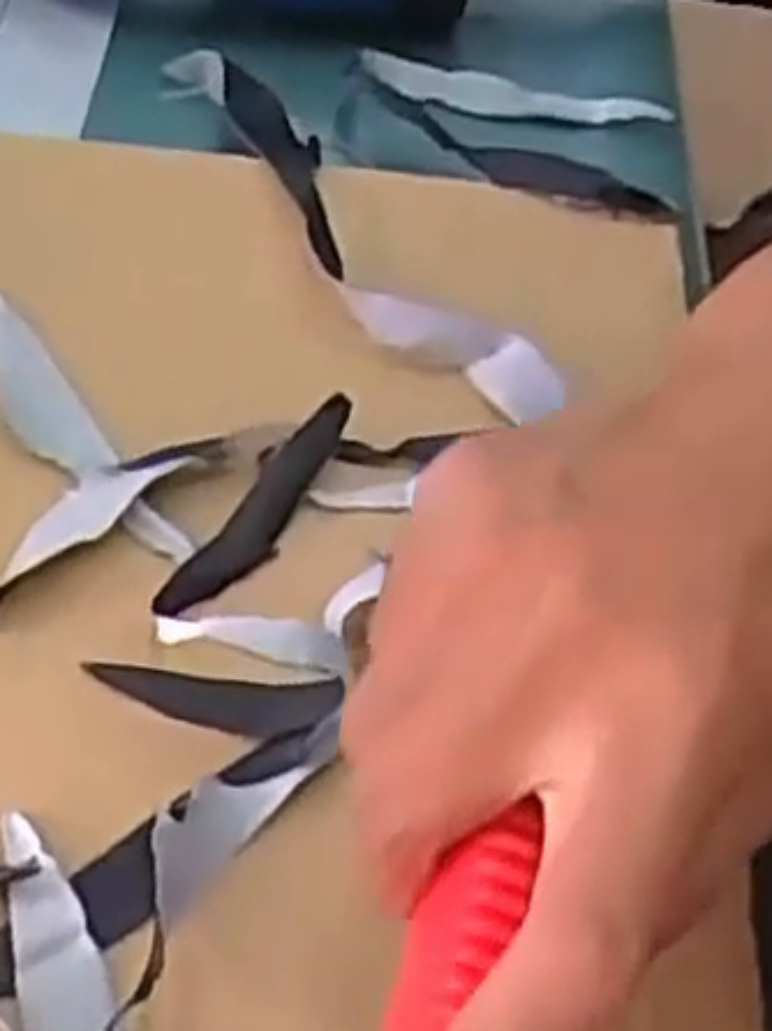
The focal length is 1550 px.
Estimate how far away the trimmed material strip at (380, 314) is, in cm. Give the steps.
Opposite edges: (165, 64), (536, 420)
True size ≈ 14.2 cm
Size in pixels = sqrt((536 - 165)^2 + (420 - 64)^2) = 514 px
Depth = focal length * true size / size in pixels = 1550 * 14.2 / 514 = 42.8 cm
